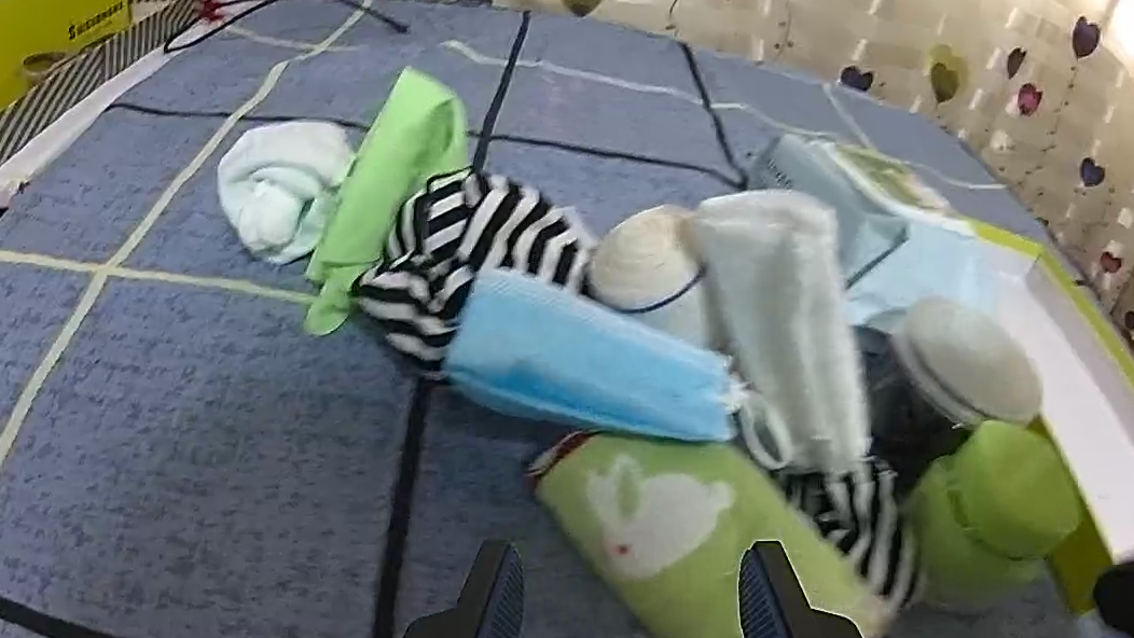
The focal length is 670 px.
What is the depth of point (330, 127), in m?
0.24
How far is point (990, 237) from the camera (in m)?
0.37
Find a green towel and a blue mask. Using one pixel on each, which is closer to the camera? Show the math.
Green towel: at (416, 137), depth ≈ 19.5 cm
Blue mask: at (530, 351), depth ≈ 15.6 cm
Depths: 15.6 < 19.5
Closer to the camera: blue mask
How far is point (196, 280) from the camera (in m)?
0.21
